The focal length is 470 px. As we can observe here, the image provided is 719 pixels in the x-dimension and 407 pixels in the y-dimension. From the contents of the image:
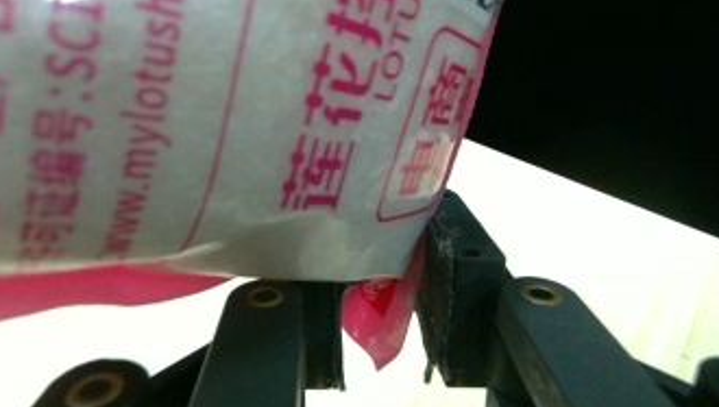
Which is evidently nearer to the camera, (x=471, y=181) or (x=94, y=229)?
(x=94, y=229)

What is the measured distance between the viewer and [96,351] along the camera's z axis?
6.22 inches

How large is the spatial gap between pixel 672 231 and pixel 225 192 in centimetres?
27.0

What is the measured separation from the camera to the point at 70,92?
0.149 feet

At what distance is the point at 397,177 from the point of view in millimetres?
74

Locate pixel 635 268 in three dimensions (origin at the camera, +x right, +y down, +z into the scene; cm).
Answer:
(12.9, 3.0, 22.8)

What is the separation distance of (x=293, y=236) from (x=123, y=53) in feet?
0.11

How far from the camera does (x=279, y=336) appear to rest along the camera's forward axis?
6.4 cm

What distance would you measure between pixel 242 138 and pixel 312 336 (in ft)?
0.12

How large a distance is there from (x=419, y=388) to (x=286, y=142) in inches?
4.99

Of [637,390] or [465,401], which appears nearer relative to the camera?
[637,390]

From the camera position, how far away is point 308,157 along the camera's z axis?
0.206 feet

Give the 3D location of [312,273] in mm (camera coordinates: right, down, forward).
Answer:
(-7, 11, 75)

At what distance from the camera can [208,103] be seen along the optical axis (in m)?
0.05

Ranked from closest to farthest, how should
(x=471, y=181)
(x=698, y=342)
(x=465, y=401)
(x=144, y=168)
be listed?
(x=144, y=168)
(x=465, y=401)
(x=698, y=342)
(x=471, y=181)

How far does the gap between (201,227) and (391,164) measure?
29 mm

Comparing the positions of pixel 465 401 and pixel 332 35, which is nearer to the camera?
pixel 332 35

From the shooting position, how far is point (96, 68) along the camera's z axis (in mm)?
45

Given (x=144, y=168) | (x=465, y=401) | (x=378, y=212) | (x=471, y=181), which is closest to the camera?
(x=144, y=168)

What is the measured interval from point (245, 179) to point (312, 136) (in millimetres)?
10

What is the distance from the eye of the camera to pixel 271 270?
0.07 m

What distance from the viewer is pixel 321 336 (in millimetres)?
80

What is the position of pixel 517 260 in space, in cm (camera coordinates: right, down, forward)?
(7.5, 2.7, 23.0)
